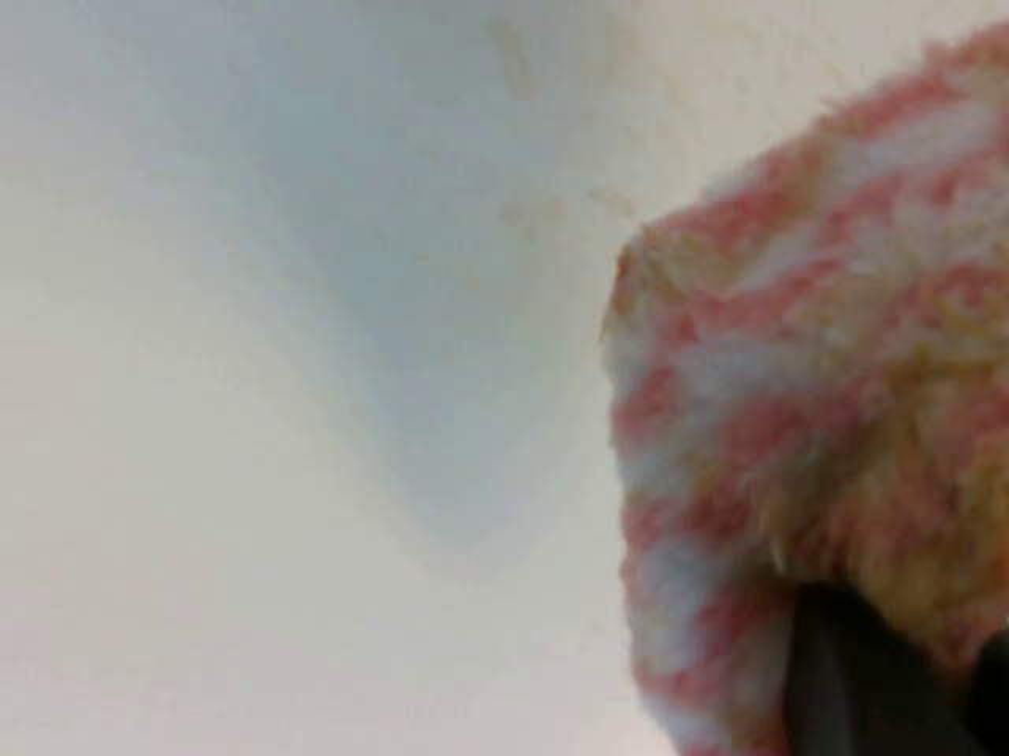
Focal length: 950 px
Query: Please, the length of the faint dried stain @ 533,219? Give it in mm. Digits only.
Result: 12
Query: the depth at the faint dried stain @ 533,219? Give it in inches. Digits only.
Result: 7.7
